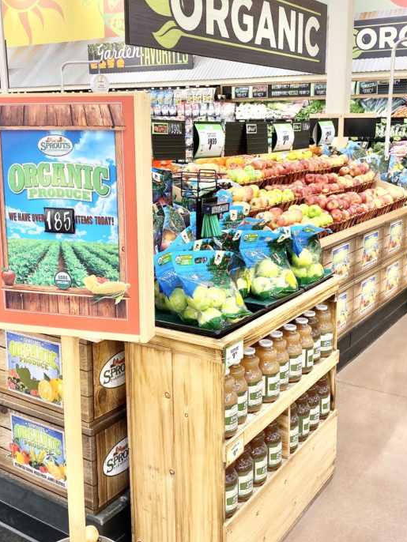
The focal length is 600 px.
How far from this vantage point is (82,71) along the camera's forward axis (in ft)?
45.0

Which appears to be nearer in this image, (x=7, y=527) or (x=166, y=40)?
(x=7, y=527)

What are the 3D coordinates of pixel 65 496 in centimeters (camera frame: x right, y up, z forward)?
(-52, -85, 232)

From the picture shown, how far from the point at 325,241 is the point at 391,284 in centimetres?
140

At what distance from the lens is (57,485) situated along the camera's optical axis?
235cm

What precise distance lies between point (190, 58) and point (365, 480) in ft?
33.8

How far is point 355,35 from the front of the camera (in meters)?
9.09

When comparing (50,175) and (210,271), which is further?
(210,271)

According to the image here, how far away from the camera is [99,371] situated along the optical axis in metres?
2.14

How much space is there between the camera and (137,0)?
3.27m

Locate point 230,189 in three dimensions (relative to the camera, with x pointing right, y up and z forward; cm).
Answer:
(17, 51, 373)

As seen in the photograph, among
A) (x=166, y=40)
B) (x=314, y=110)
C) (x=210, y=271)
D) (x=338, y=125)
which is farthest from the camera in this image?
(x=314, y=110)

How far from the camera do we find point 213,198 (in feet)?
8.38

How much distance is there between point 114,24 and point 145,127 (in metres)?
12.0

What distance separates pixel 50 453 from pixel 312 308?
1236 mm

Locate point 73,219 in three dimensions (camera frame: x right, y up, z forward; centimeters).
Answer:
(-33, 13, 154)

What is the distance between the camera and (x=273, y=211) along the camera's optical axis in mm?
3938

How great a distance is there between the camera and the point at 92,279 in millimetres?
1546

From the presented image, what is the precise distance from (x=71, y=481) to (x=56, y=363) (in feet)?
1.74

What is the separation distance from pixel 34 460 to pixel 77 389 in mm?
818

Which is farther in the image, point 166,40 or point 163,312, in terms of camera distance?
point 166,40

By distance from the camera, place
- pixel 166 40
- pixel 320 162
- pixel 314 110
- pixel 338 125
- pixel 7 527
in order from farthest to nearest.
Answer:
pixel 314 110, pixel 338 125, pixel 320 162, pixel 166 40, pixel 7 527

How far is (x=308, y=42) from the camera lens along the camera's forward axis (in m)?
5.75
